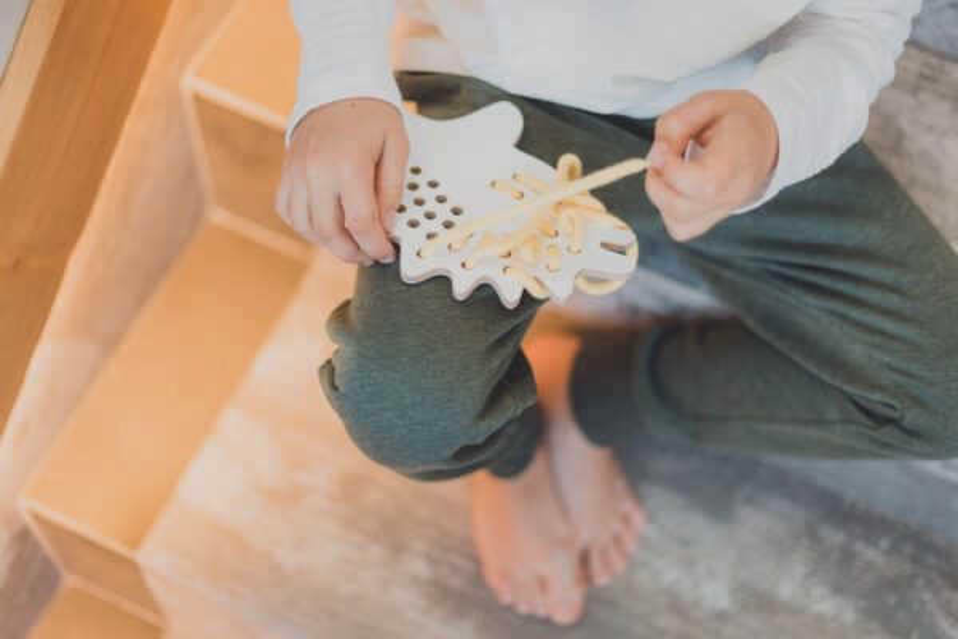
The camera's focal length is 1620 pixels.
[request] Q: distance between the wooden lacing toy at pixel <514, 234> and the shirt cuff at pixel <783, 144>? Measure in m. Number only.
[reply] 0.173
[request] need distance the beige lace cord at pixel <545, 224> to the wooden step at pixel <155, 409>
Measure in m. Number only.
[reply] 0.491
[request] I want to know how far the wooden step at pixel <155, 409> is from the camera. Measure in m. Number only.
[reply] 1.356
[request] Work out how far the beige lace cord is from the camera's viewpoint. Measure in m. Number only.
[reply] 1.002
[request] Depth to the shirt cuff at pixel <783, 144>, please. Measure in m. Number only.
[reply] 0.990
